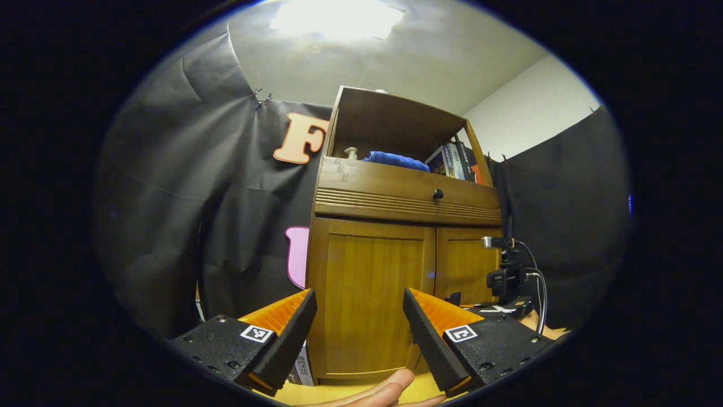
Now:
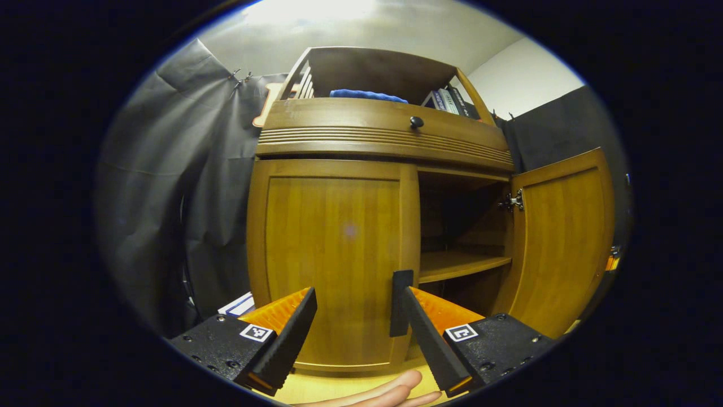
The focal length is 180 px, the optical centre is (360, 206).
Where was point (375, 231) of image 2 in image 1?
[405, 276]
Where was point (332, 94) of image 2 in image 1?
[372, 156]
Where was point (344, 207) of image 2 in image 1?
[386, 260]
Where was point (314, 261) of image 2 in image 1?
[362, 298]
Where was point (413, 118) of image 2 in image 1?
[436, 190]
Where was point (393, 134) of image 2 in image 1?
[420, 203]
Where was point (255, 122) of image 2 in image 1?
[276, 154]
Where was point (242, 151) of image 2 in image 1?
[262, 182]
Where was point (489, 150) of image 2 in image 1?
[486, 210]
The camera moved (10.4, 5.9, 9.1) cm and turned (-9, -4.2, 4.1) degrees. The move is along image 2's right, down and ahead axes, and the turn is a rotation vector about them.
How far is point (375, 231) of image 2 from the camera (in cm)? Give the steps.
Match in image 1: (405, 276)
Lens distortion: too large to triangulate
Estimated depth ≈ 25.7 cm
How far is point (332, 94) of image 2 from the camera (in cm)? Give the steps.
Match in image 1: (372, 156)
Lens distortion: too large to triangulate
Estimated depth ≈ 31.1 cm
